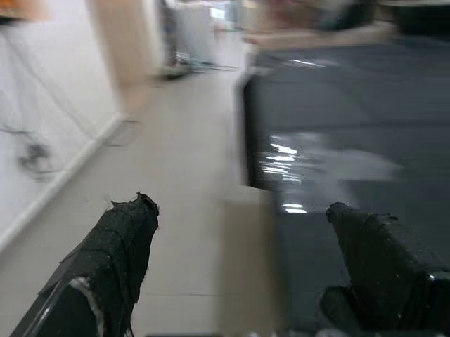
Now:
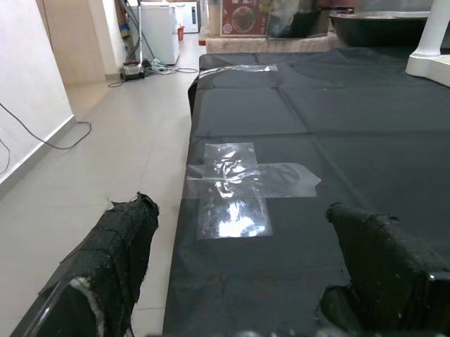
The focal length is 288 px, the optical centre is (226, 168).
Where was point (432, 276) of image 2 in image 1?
on the gripper
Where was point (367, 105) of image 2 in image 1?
[435, 94]
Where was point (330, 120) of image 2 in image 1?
[399, 110]
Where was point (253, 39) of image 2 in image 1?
[303, 34]
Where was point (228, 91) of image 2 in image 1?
[289, 86]
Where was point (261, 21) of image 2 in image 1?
[310, 15]
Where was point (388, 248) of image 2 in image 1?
on the gripper
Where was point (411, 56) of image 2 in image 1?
out of view
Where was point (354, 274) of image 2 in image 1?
on the gripper
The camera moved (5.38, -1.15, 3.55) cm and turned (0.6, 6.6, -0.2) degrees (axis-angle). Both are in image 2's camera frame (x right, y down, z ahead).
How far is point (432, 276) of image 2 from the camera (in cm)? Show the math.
Match in image 1: it moves with the camera, so can't triangulate
Estimated depth ≈ 6.0 cm
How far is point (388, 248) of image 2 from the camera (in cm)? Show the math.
Match in image 1: it moves with the camera, so can't triangulate
Estimated depth ≈ 7.2 cm
